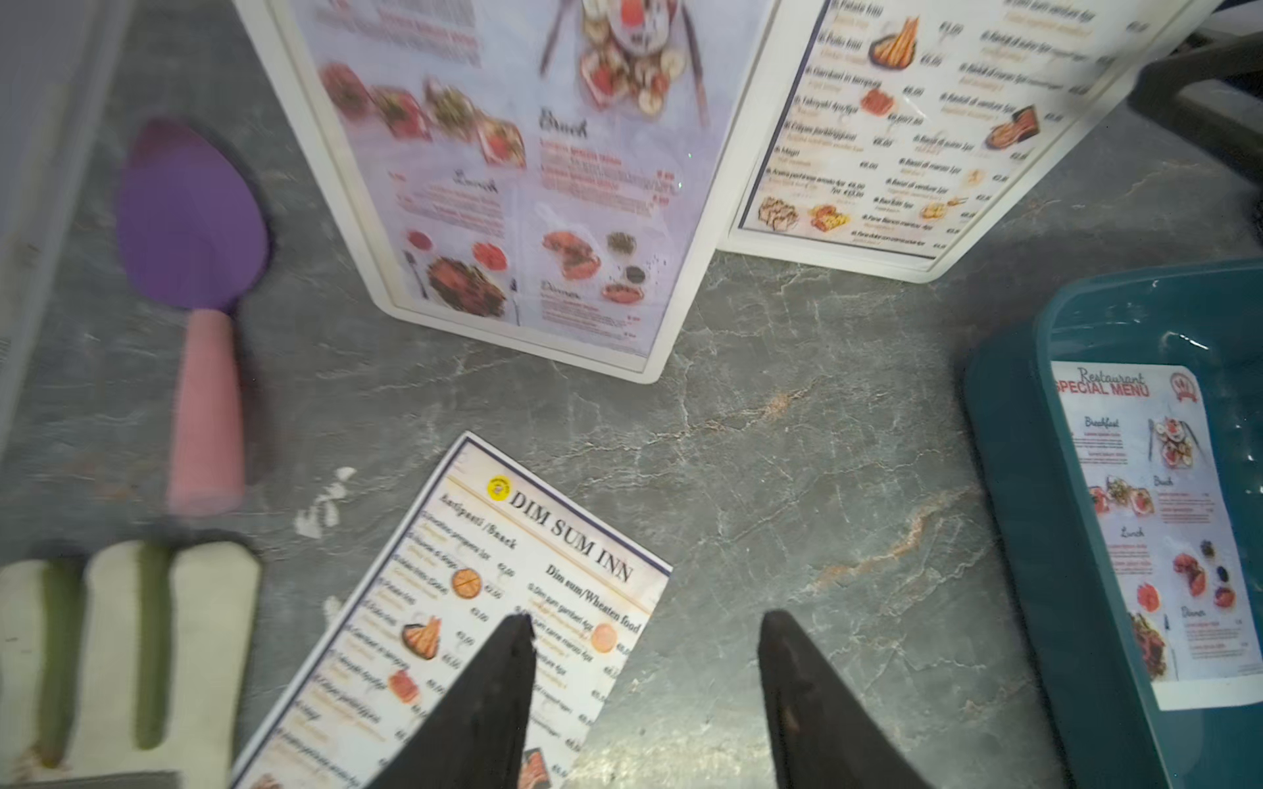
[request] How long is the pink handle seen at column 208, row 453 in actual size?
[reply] 0.102 m.
